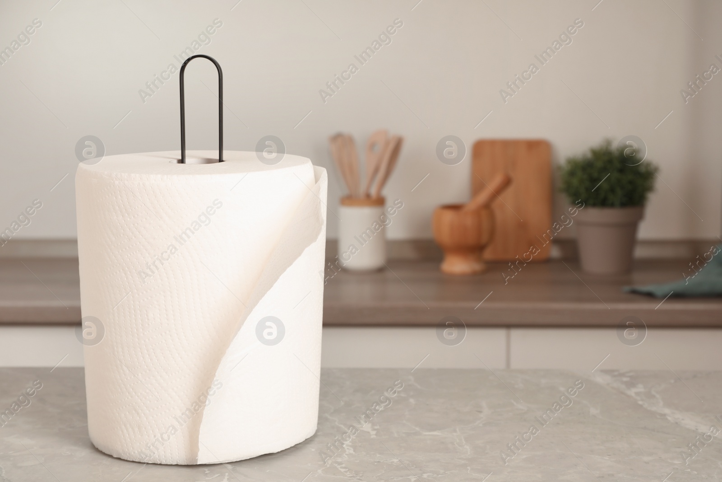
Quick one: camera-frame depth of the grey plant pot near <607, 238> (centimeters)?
Its depth is about 230.6 centimeters.

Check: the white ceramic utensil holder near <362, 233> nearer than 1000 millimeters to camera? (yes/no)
No

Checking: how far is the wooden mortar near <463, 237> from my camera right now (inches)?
The camera is 90.9 inches from the wooden mortar near <463, 237>.

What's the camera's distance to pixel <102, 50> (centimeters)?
Estimated at 240.8 centimeters.

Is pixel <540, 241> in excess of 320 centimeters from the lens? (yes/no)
No

